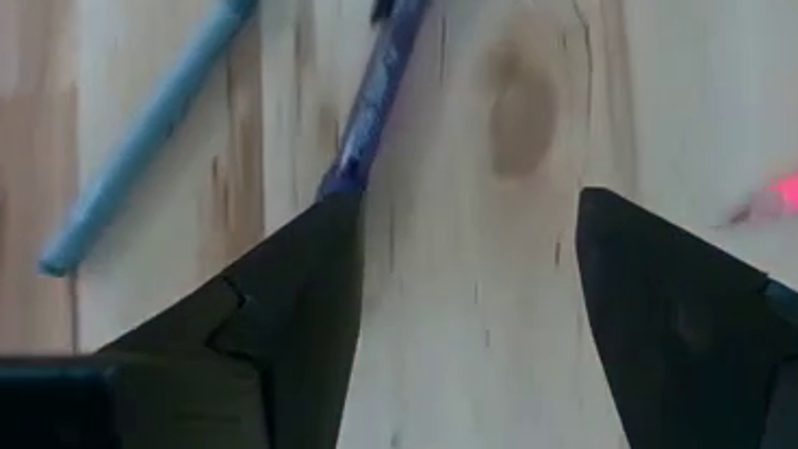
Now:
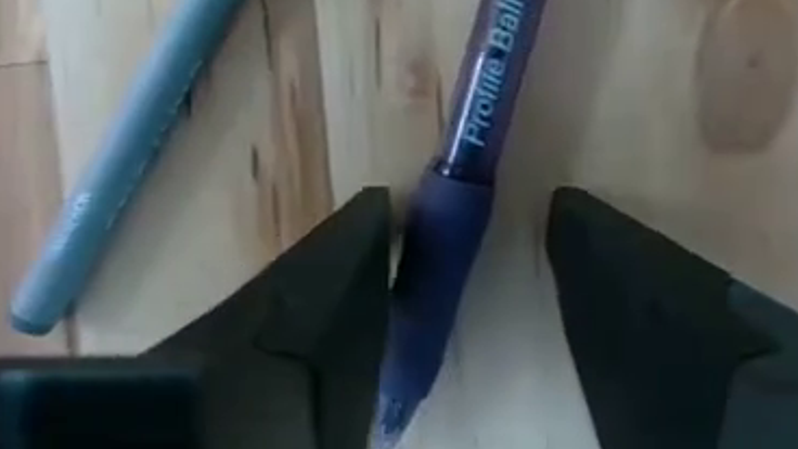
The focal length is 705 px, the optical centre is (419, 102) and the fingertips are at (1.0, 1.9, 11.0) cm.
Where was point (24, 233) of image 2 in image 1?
[52, 207]
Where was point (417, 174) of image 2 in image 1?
[320, 177]
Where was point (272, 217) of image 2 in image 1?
[223, 200]
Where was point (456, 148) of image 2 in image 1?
[344, 162]
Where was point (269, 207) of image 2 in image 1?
[222, 194]
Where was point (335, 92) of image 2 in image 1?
[270, 124]
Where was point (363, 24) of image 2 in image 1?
[290, 84]
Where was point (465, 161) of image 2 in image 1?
[349, 169]
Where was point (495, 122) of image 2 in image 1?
[368, 148]
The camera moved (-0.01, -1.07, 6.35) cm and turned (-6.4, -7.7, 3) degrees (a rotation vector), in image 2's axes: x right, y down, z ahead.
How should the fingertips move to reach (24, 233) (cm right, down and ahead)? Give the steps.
Same point in image 1: (52, 207)
Lens distortion: small
Corrected for the turn = (52, 207) rotated by (6.4, 7.7, -3) degrees = (172, 139)
Shift in x = 172 - 24 = 148 px
Pixels from centre = 172 - 419 = -247 px
Depth = (focal length * move right - pixels from centre * move ahead) / shift = (705 * (-0.01) - (-247) * 6.35) / 148 = (-7.05 - (-1568.45)) / 148 = 1561.4 / 148 = 10.6 cm
Right of the camera = (x - centre x) * depth / focal length = (24 - 419) * 10.6 / 705 = -5.9 cm
Down from the camera = (y - centre y) * depth / focal length = (233 - 102) * 10.6 / 705 = 2.0 cm
Offset = (right, down, depth) - fingertips = (-5.9, 2.0, 10.6) - (1.0, 1.9, 11.0) = (-6.9, 0.1, -0.4) cm
Between the fingers? no
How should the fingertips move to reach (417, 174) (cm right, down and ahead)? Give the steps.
Same point in image 1: (320, 177)
Lens distortion: small
Corrected for the turn = (320, 177) rotated by (6.4, 7.7, -3) degrees = (418, 100)
Shift in y = 100 - 174 = -74 px
Pixels from centre = 100 - 102 = -2 px
Depth = (focal length * move down - pixels from centre * move ahead) / shift = (705 * (-1.07) - (-2) * 6.35) / (-74) = (-754.35 - (-12.7)) / (-74) = -741.65 / (-74) = 10.0 cm
Right of the camera = (x - centre x) * depth / focal length = (417 - 419) * 10.0 / 705 = 0.0 cm
Down from the camera = (y - centre y) * depth / focal length = (174 - 102) * 10.0 / 705 = 1.0 cm
Offset = (right, down, depth) - fingertips = (0.0, 1.0, 10.0) - (1.0, 1.9, 11.0) = (-1.0, -0.9, -1.0) cm
Between the fingers? maybe
